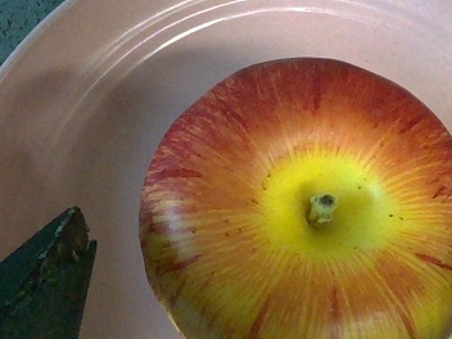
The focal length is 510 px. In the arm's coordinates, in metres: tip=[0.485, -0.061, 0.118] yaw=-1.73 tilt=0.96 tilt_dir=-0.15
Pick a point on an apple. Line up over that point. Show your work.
Apple: pixel (307, 220)
Where the gripper would land: (291, 214)
Error right in the image ≈ 0.002 m
Error up in the image ≈ -0.003 m
Image right, in the arm's axes = (cos(yaw), sin(yaw)) = (cos(-1.73), sin(-1.73)) = (-0.159, -0.987)
Image up, in the arm's axes = (-sin(yaw), cos(yaw)) = (0.987, -0.159)
Move = error right × image right + error up × image up = 0.002 × (-0.159, -0.987) + (-0.003) × (0.987, -0.159) = (-0.003, -0.001) m
Target = tip + move = (0.485, -0.061) + (-0.003, -0.001) = (0.482, -0.062) m
Length of the move = √((-0.003)² + (-0.001)²) = 0.003 m
Already lined up (within 0.02 m)? 0.003 < 0.02, so yes
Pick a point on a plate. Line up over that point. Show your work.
Plate: pixel (71, 118)
Where the gripper would land: (291, 214)
Error right in the image ≈ -0.064 m
Error up in the image ≈ 0.040 m
Image right, in the arm's axes = (cos(yaw), sin(yaw)) = (cos(-1.73), sin(-1.73)) = (-0.159, -0.987)
Image up, in the arm's axes = (-sin(yaw), cos(yaw)) = (0.987, -0.159)
Move = error right × image right + error up × image up = -0.064 × (-0.159, -0.987) + 0.040 × (0.987, -0.159) = (0.050, 0.057) m
Target = tip + move = (0.485, -0.061) + (0.050, 0.057) = (0.535, -0.004) m
Length of the move = √(0.050² + 0.057²) = 0.076 m
Already lined up (within 0.02 m)? 0.076 ≥ 0.02, so no
